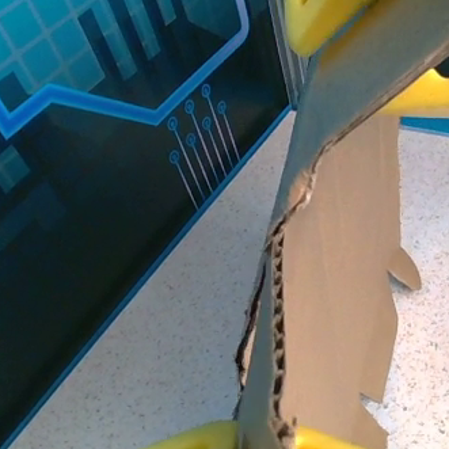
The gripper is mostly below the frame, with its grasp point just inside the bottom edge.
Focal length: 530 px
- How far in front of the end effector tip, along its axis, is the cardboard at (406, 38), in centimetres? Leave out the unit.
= 4.4
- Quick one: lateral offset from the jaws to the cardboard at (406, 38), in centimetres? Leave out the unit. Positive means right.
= 2.9
